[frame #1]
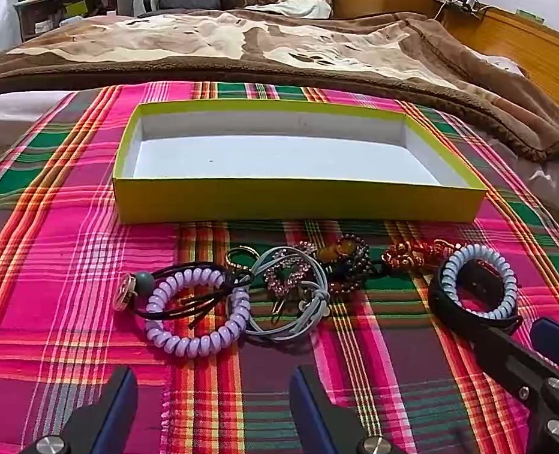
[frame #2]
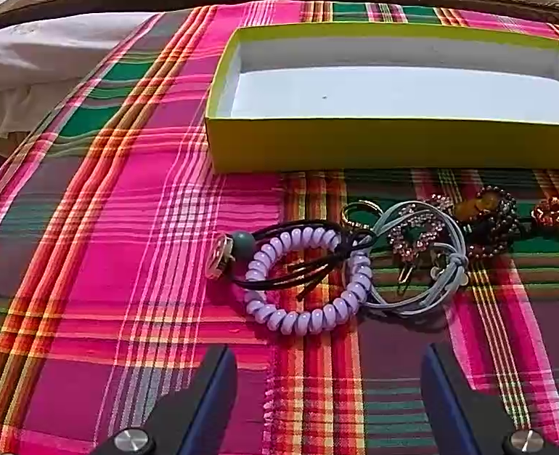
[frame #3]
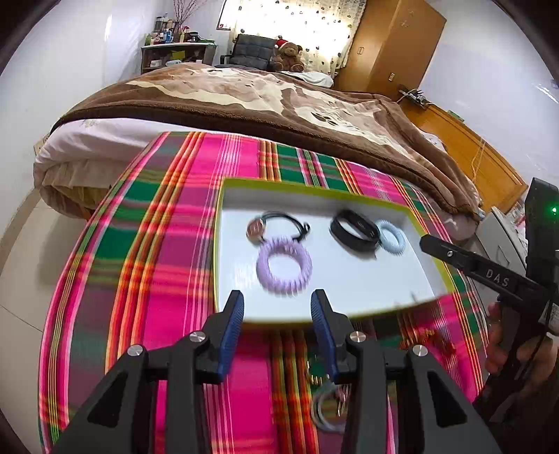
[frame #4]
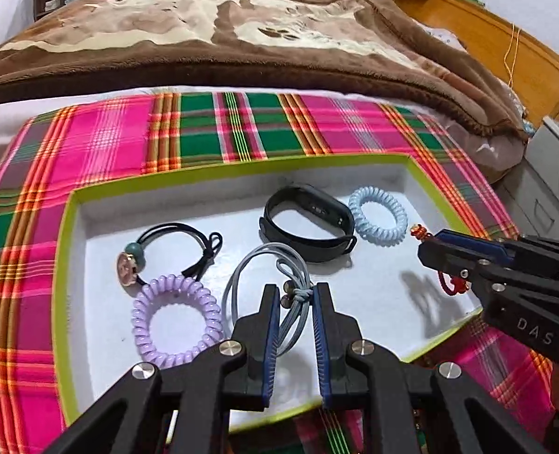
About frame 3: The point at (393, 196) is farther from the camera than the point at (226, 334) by 27.8 cm.
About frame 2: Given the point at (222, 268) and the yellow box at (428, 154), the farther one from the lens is the yellow box at (428, 154).
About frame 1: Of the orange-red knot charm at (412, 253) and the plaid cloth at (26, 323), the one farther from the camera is the orange-red knot charm.
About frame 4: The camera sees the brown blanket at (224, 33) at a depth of 61.2 cm.
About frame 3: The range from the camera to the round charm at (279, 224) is 23.3 cm.
